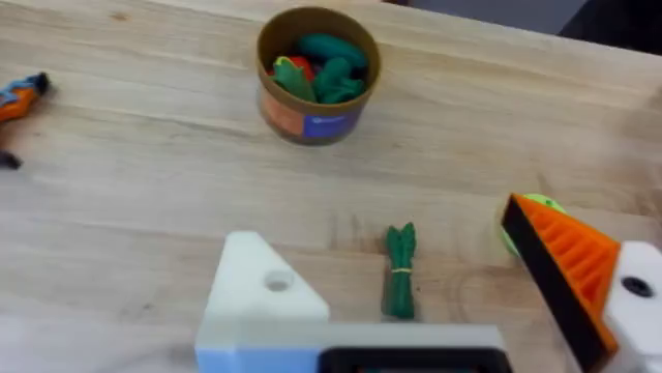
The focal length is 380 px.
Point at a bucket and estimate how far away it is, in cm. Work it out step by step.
Pixel: (311, 123)
Endpoints: (259, 76), (378, 76)
Size in pixels = 378 - 259 = 119 px
Actual size ≈ 13.3 cm
Depth = focal length × actual size / size in pixels = 380 × 13.3 / 119 = 42.5 cm
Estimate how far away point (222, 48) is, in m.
0.510
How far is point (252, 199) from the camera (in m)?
0.433
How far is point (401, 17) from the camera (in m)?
0.590
